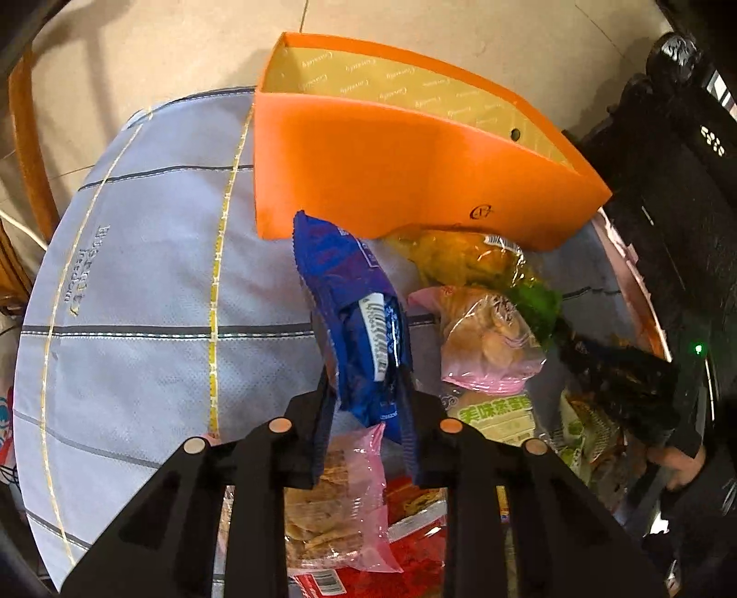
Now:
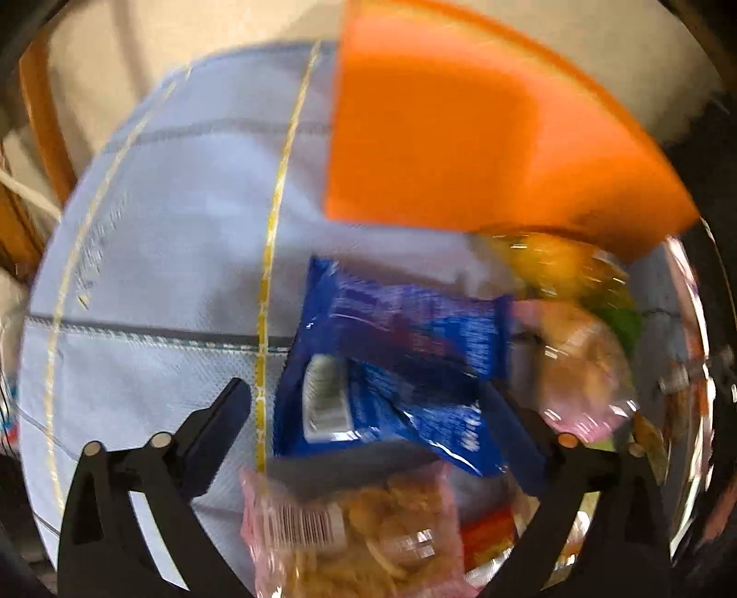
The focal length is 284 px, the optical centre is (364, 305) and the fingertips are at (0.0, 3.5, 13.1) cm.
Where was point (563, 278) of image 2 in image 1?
[458, 266]
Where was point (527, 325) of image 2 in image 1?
[428, 308]
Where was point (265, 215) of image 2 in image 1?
[213, 237]
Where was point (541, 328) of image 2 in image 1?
[441, 308]
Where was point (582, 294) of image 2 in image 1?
[484, 277]
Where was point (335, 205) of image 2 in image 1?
[266, 226]
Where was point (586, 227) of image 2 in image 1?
[481, 220]
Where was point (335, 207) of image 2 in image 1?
[266, 228]
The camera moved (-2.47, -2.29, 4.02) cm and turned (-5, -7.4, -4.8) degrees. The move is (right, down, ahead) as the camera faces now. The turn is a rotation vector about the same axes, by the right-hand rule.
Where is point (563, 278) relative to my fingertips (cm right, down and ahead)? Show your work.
In image 1: (458, 266)
Lens distortion: too large to triangulate
Estimated depth: about 13.9 cm
Right of the camera: about 11.9 cm
Down from the camera: about -1.6 cm
Offset = (right, down, depth) - fingertips = (11.9, -1.6, 13.9) - (0.0, 3.5, 13.1) = (11.9, -5.1, 0.8) cm
Would the fingertips close on that exact spot? no
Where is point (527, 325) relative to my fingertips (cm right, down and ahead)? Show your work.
In image 1: (428, 308)
Lens distortion: too large to triangulate
Estimated depth: about 14.9 cm
Right of the camera: about 9.7 cm
Down from the camera: about 1.2 cm
Offset = (right, down, depth) - fingertips = (9.7, 1.2, 14.9) - (0.0, 3.5, 13.1) = (9.7, -2.3, 1.8) cm
Would the fingertips close on that exact spot? no
